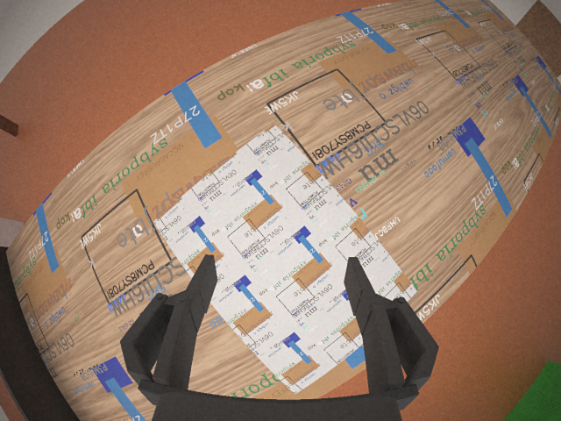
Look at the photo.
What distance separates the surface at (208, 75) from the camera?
~33.5 centimetres.

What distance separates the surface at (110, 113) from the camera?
~137.3 centimetres.

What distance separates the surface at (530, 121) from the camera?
~32.9 centimetres.

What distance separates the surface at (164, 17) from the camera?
~154.8 centimetres.

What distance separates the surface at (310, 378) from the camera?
~26.1 centimetres.

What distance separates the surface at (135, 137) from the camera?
~31.9 centimetres.

